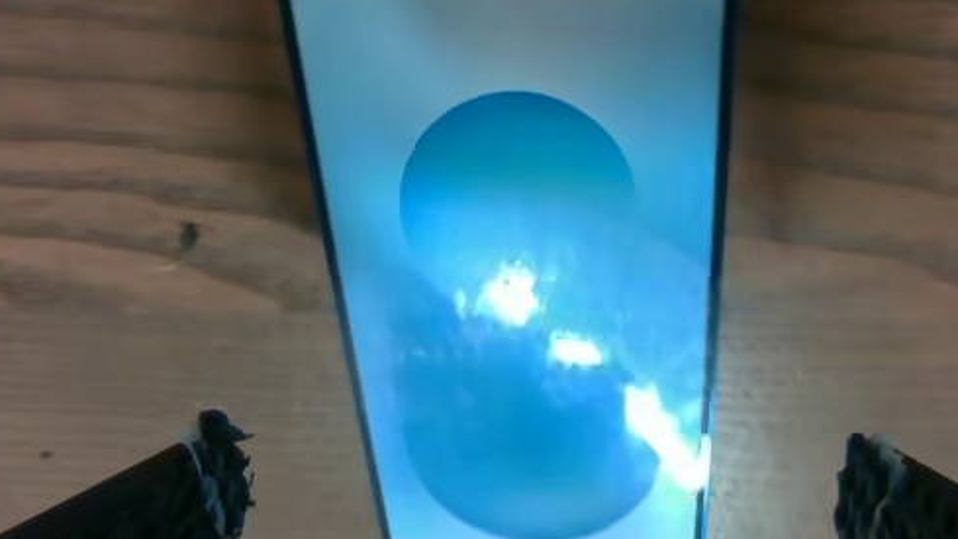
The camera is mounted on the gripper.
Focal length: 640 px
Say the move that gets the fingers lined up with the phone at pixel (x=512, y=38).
0 centimeters to the left, then 6 centimeters up
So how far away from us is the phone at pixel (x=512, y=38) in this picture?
10 centimeters
